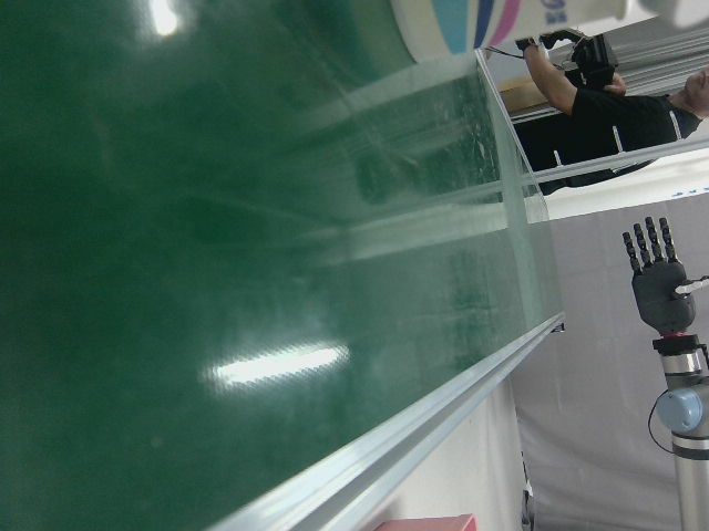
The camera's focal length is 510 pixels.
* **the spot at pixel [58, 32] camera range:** 7 cm.
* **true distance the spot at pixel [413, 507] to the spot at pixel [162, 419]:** 69 cm.
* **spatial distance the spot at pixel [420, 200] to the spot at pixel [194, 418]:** 14 cm.
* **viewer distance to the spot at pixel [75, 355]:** 6 cm.
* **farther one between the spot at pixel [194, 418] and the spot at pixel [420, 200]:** The spot at pixel [420, 200].
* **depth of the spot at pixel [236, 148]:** 9 cm.
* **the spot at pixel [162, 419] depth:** 7 cm.
